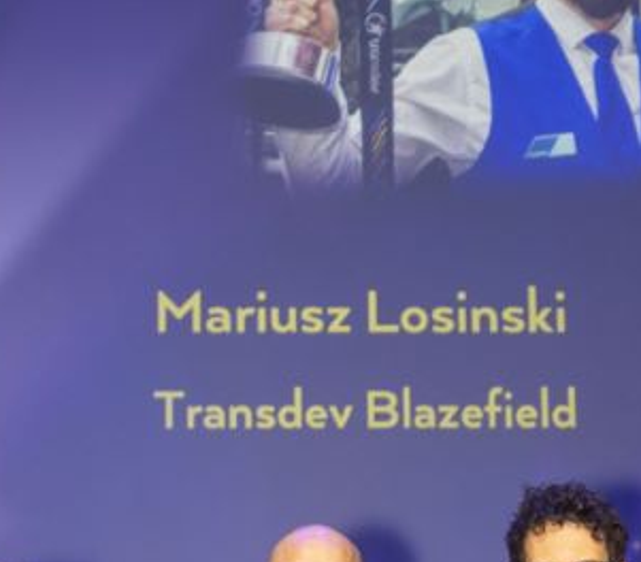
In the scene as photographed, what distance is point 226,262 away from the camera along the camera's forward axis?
12.7ft

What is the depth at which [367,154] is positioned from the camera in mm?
3890

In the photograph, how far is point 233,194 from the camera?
12.7 feet

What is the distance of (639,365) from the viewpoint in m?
3.86

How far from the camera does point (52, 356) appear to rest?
12.4 ft

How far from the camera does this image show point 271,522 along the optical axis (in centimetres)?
374

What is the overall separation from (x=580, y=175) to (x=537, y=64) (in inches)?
10.6

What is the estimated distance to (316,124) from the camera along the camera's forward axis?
3909 millimetres

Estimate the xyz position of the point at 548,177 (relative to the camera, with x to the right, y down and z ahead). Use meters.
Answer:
(0.52, -0.23, 3.92)

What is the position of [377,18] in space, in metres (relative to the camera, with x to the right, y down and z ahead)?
(0.13, -0.60, 3.94)

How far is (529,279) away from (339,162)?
0.51 meters

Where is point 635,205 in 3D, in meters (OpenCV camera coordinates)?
(0.72, -0.17, 3.92)

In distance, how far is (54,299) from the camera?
150 inches

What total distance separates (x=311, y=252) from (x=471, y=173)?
41cm

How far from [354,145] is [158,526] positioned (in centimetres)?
97

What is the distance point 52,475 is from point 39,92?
0.88 meters

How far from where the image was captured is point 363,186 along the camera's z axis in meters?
3.88

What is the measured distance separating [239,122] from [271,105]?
8 centimetres
